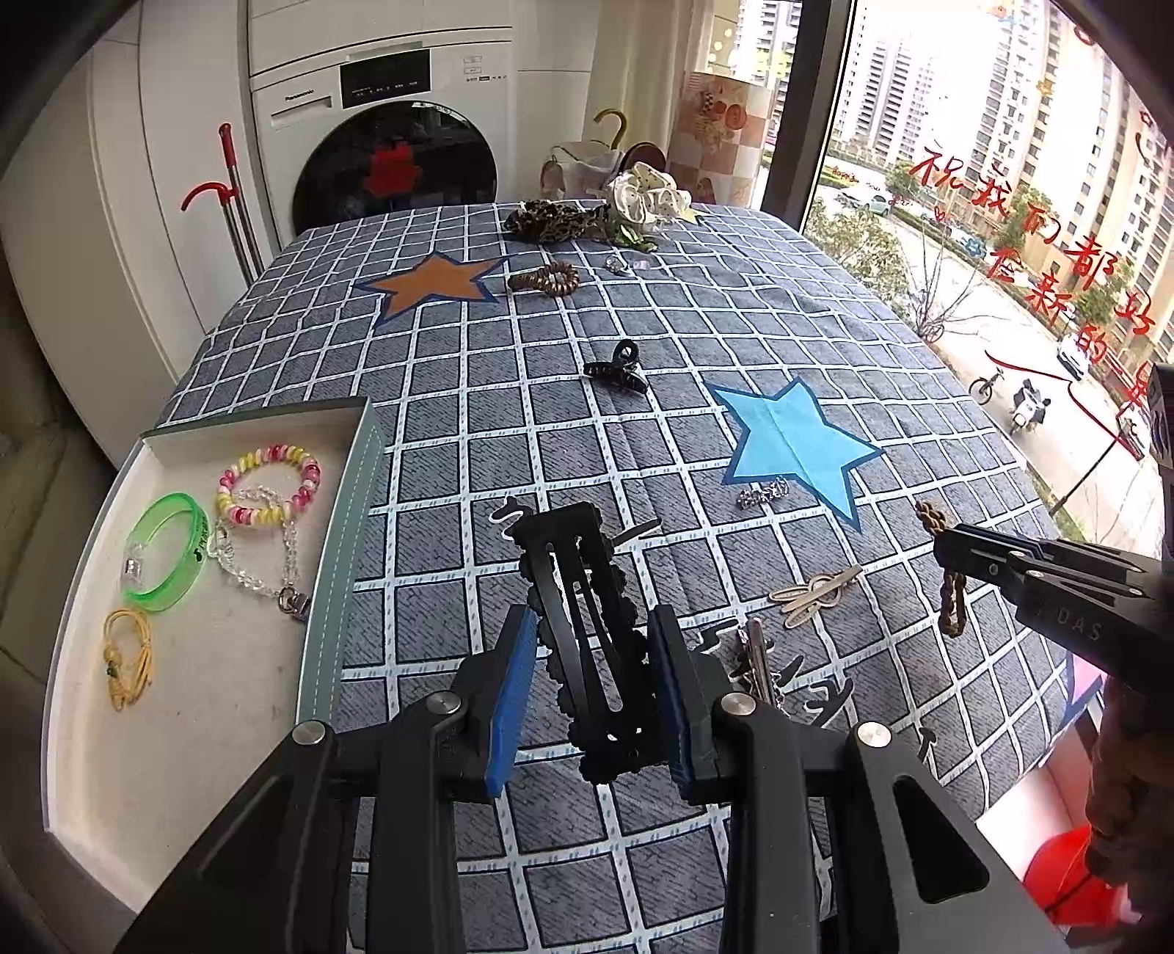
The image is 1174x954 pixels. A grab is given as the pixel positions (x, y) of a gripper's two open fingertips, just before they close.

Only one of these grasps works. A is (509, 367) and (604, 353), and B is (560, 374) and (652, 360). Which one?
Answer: B

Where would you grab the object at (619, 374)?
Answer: [[584, 385], [641, 359]]

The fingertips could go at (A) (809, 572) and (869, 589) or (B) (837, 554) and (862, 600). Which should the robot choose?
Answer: B

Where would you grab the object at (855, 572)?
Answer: [[826, 558], [859, 599]]

